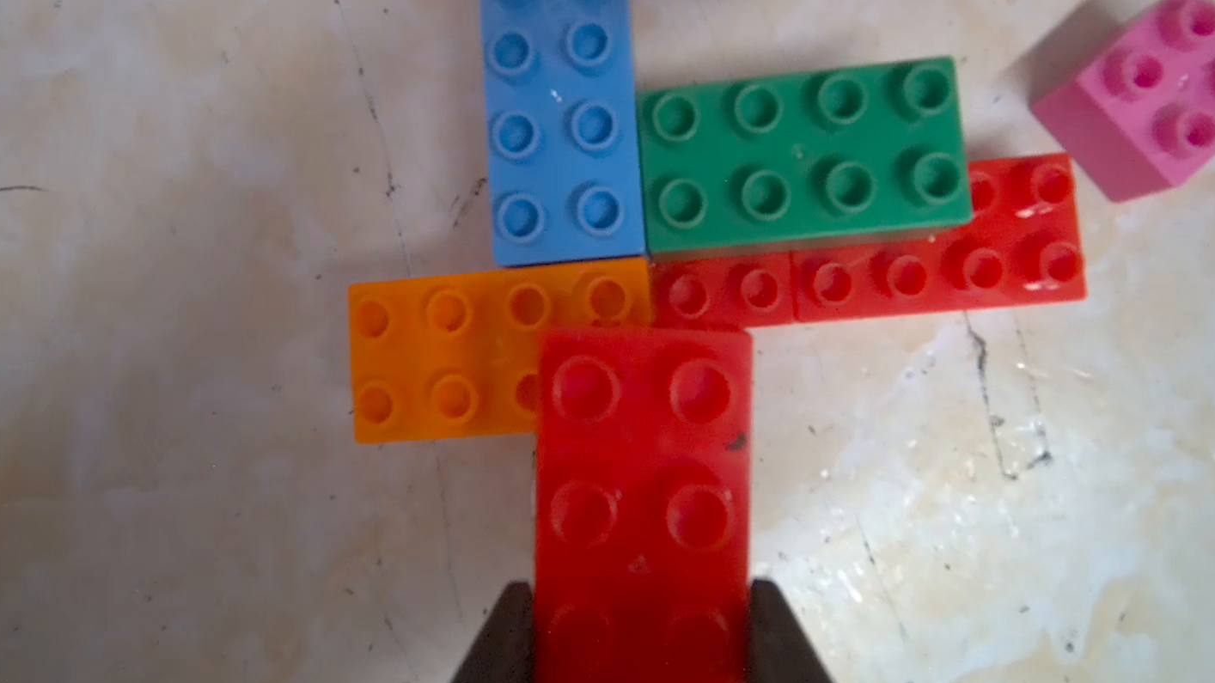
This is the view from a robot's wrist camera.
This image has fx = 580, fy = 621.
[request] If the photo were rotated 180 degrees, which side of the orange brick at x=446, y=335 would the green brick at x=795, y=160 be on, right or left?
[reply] left
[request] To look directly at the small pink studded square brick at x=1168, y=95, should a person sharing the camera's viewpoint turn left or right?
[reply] right
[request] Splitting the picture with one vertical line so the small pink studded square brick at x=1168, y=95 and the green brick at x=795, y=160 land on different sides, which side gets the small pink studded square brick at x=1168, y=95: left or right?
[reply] right
